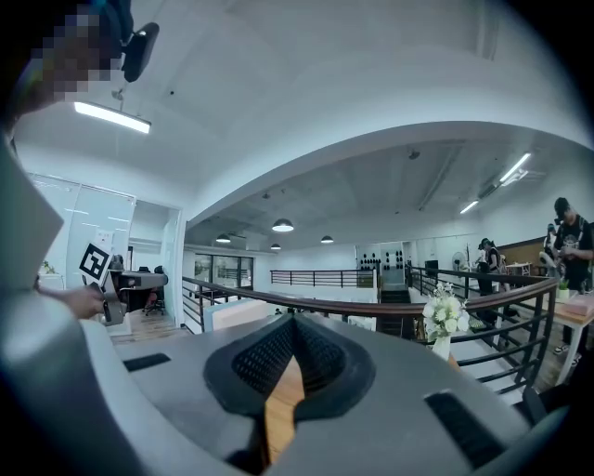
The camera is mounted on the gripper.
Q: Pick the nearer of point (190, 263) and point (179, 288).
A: Point (179, 288).
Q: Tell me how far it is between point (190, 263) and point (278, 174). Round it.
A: 5.8 m.
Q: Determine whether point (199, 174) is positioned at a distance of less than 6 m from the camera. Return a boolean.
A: True
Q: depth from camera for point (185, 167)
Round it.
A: 2.3 m.
